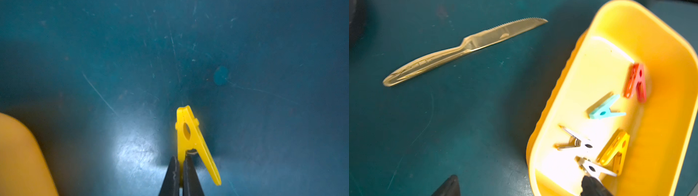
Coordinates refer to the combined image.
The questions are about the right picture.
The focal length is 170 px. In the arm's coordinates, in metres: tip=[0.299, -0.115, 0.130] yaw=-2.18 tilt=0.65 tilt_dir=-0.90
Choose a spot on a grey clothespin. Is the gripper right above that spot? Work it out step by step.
Grey clothespin: at (594, 170)
Where the gripper would land: (503, 150)
Offset right in the image ≈ 0.126 m
Offset up in the image ≈ -0.028 m
Image right, in the arm's axes = (cos(yaw), sin(yaw)) = (cos(-2.18), sin(-2.18)) = (-0.572, -0.820)
Image up, in the arm's axes = (-sin(yaw), cos(yaw)) = (0.820, -0.572)
Move = offset right × image right + offset up × image up = 0.126 × (-0.572, -0.820) + (-0.028) × (0.820, -0.572) = (-0.095, -0.087) m
Goal = tip + move = (0.299, -0.115) + (-0.095, -0.087) = (0.204, -0.202) m
Length of the move = √((-0.095)² + (-0.087)²) = 0.129 m
Lined up (within 0.02 m)? 0.129 ≥ 0.02, so no
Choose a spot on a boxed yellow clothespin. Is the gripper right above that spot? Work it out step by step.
Boxed yellow clothespin: at (616, 151)
Where the gripper would land: (503, 150)
Offset right in the image ≈ 0.158 m
Offset up in the image ≈ -0.006 m
Image right, in the arm's axes = (cos(yaw), sin(yaw)) = (cos(-2.18), sin(-2.18)) = (-0.572, -0.820)
Image up, in the arm's axes = (-sin(yaw), cos(yaw)) = (0.820, -0.572)
Move = offset right × image right + offset up × image up = 0.158 × (-0.572, -0.820) + (-0.006) × (0.820, -0.572) = (-0.095, -0.126) m
Goal = tip + move = (0.299, -0.115) + (-0.095, -0.126) = (0.204, -0.241) m
Length of the move = √((-0.095)² + (-0.126)²) = 0.158 m
Lined up (within 0.02 m)? 0.158 ≥ 0.02, so no
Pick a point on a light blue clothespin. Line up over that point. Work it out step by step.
Light blue clothespin: at (604, 110)
Where the gripper would land: (503, 150)
Offset right in the image ≈ 0.140 m
Offset up in the image ≈ 0.048 m
Image right, in the arm's axes = (cos(yaw), sin(yaw)) = (cos(-2.18), sin(-2.18)) = (-0.572, -0.820)
Image up, in the arm's axes = (-sin(yaw), cos(yaw)) = (0.820, -0.572)
Move = offset right × image right + offset up × image up = 0.140 × (-0.572, -0.820) + 0.048 × (0.820, -0.572) = (-0.041, -0.142) m
Goal = tip + move = (0.299, -0.115) + (-0.041, -0.142) = (0.258, -0.257) m
Length of the move = √((-0.041)² + (-0.142)²) = 0.148 m
Already lined up (within 0.02 m)? 0.148 ≥ 0.02, so no
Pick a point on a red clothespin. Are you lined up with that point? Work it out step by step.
Red clothespin: at (636, 82)
Where the gripper would land: (503, 150)
Offset right in the image ≈ 0.198 m
Offset up in the image ≈ 0.088 m
Image right, in the arm's axes = (cos(yaw), sin(yaw)) = (cos(-2.18), sin(-2.18)) = (-0.572, -0.820)
Image up, in the arm's axes = (-sin(yaw), cos(yaw)) = (0.820, -0.572)
Move = offset right × image right + offset up × image up = 0.198 × (-0.572, -0.820) + 0.088 × (0.820, -0.572) = (-0.041, -0.213) m
Goal = tip + move = (0.299, -0.115) + (-0.041, -0.213) = (0.258, -0.328) m
Length of the move = √((-0.041)² + (-0.213)²) = 0.217 m
Lined up (within 0.02 m)? 0.217 ≥ 0.02, so no
